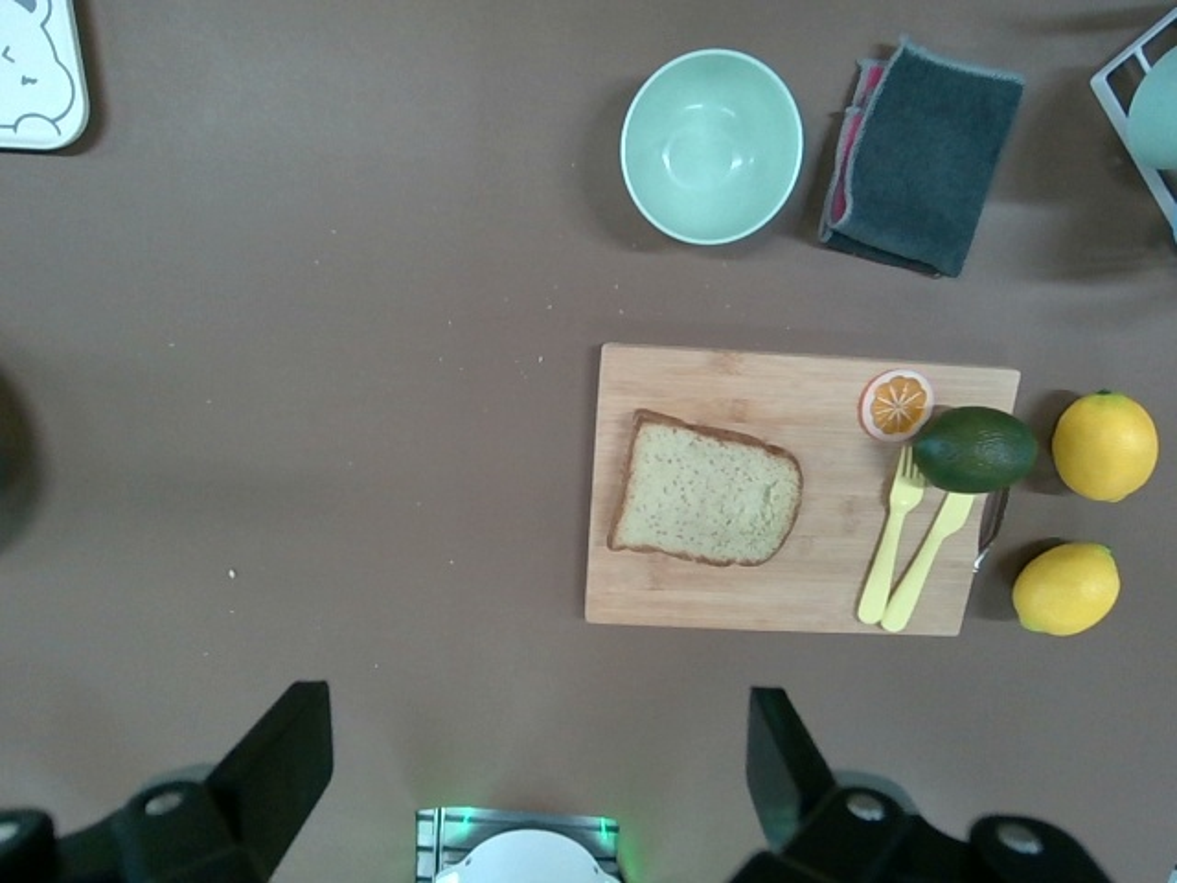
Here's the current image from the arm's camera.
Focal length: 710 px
Prompt: Does the orange slice stretch wider than 4 cm? Reply YES or NO.
Response: YES

Prompt: Work out how far the orange slice is from the camera's viewpoint. Tell me briefly.
Response: Looks like 55.0 cm.

Prompt: What's the range from the camera to the wooden cutting board? Tell me briefly.
Response: About 55.4 cm from the camera.

